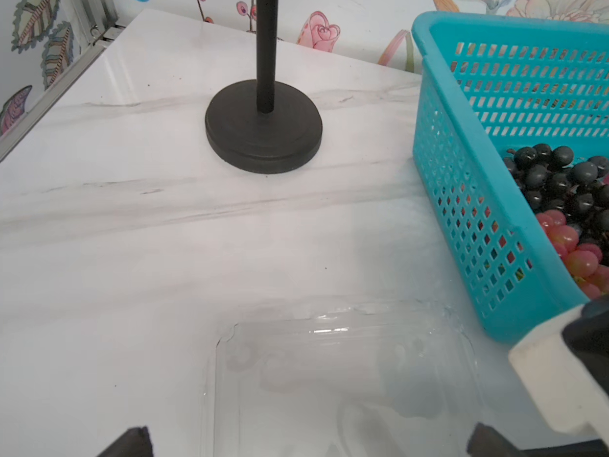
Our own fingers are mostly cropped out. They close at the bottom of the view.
Input: With depth held fixed, what translation aligns the gripper with the teal basket seen at (x=601, y=89)? No need to be exact. Answer in a sentence.
Output: The in-plane displacement between the gripper axis and the teal basket seen at (x=601, y=89) amounts to 11 inches right and 3 inches up.
Input: You're trying to reach the black stand seen at (x=262, y=117). Move left or right? Answer in a sentence.
Output: To center on the black stand seen at (x=262, y=117), the arm must translate left.
Input: In this wrist-cam shot, should you move up or down to point straight at the black stand seen at (x=262, y=117)? Answer in a sentence.
Output: The gripper, to aim squarely at the black stand seen at (x=262, y=117), must move in the image up.
Input: What is the remaining forward travel for the fingers to reach the black stand seen at (x=262, y=117)? No need to be exact. Answer in a sentence.
Output: Only counting the approach direction, the black stand seen at (x=262, y=117) is forward of the fingertip plane by 10 inches.
